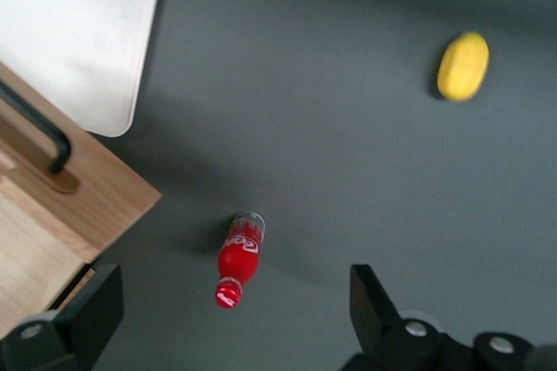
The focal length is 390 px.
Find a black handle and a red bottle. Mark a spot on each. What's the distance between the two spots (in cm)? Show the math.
Black handle: at (15, 101), depth ≈ 29.5 cm
Red bottle: at (242, 247), depth ≈ 49.8 cm
Offset in the image plane ≈ 23.6 cm
Depth offset = 49.8 − 29.5 = 20.3 cm
Straight-line distance = √(offset in the image plane² + depth offset²) = √(23.6² + 20.3²) = 31.1 cm
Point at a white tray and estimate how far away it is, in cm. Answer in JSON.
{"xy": [60, 3], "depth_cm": 56.0}
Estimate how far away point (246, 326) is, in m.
0.650
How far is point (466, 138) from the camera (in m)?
0.553
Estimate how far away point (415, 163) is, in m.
0.567
